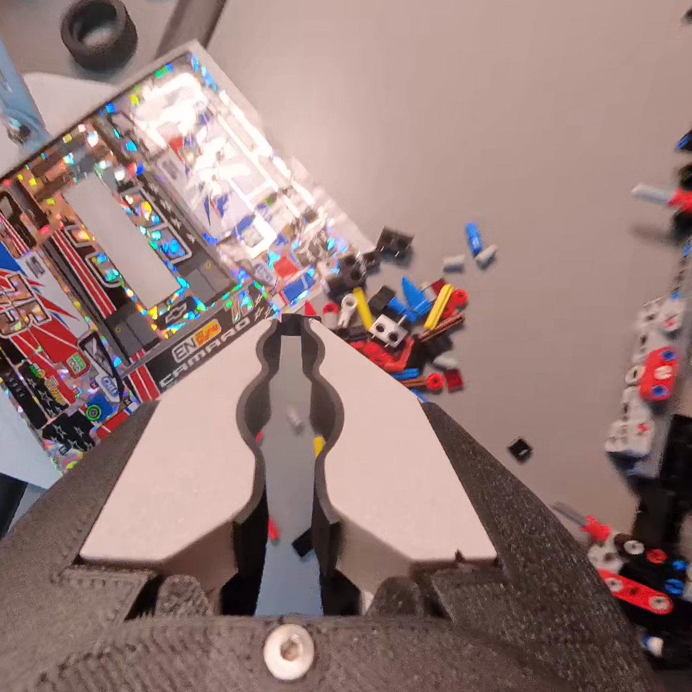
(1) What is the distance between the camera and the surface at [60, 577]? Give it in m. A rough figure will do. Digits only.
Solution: 0.05
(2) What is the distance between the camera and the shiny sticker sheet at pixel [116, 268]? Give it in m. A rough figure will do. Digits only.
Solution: 0.21
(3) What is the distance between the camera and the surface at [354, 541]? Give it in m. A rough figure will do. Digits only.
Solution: 0.07
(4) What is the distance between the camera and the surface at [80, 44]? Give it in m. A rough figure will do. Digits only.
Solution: 0.24
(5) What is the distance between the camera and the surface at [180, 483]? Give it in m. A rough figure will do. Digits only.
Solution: 0.07
